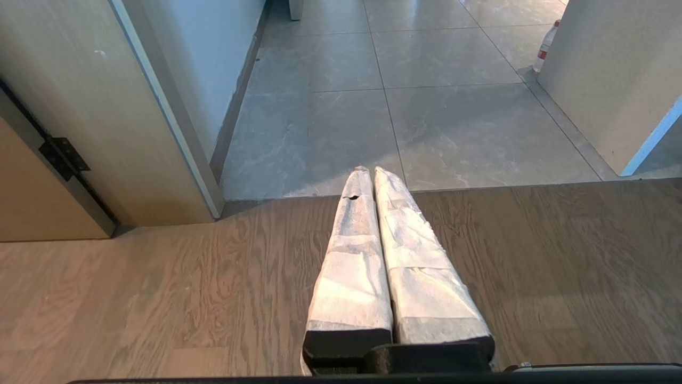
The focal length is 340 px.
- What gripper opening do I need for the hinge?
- 6.1 centimetres.
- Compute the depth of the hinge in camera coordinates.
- 77.8 centimetres.
